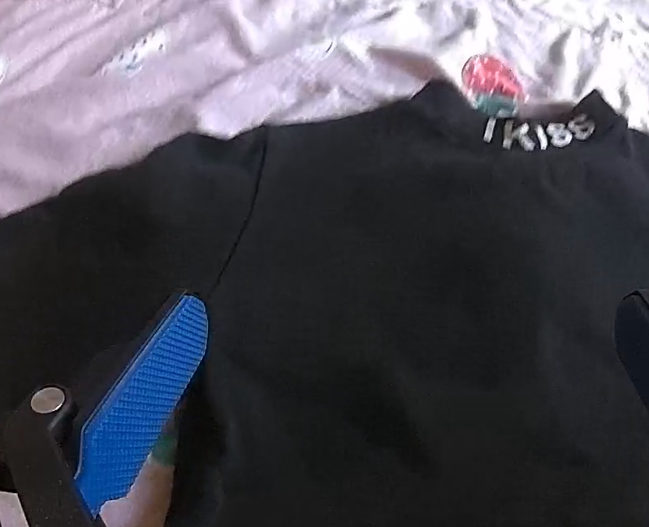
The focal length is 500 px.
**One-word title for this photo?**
Clothing

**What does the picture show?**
A black high-necked top with white lettering on its collar lies on a pale pinkish printed sheet, with a gripper's blue-padded jaw in front of it.

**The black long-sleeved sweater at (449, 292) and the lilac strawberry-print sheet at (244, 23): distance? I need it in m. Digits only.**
0.277

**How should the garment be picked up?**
Pinch a fold of the fabric gently and lift slowly, without catching the sheet underneath.

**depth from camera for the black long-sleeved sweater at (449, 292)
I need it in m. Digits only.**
0.251

